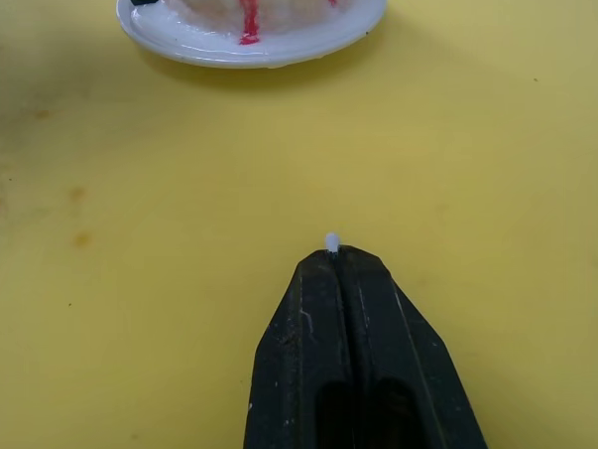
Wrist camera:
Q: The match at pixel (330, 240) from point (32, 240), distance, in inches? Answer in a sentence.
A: The match at pixel (330, 240) and point (32, 240) sit about 3.5 inches from each other.
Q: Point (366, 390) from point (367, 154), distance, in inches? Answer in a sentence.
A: Point (366, 390) and point (367, 154) sit about 3.7 inches from each other.
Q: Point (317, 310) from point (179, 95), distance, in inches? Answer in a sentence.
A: Point (317, 310) and point (179, 95) sit about 4.9 inches from each other.
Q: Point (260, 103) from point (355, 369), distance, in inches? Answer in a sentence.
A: Point (260, 103) and point (355, 369) sit about 4.8 inches from each other.
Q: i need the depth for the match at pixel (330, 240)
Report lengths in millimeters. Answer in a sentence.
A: The distance between the lens and the match at pixel (330, 240) is 113 millimeters.
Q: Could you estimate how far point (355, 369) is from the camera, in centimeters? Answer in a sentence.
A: Point (355, 369) has a depth from the camera of 6.4 centimeters.
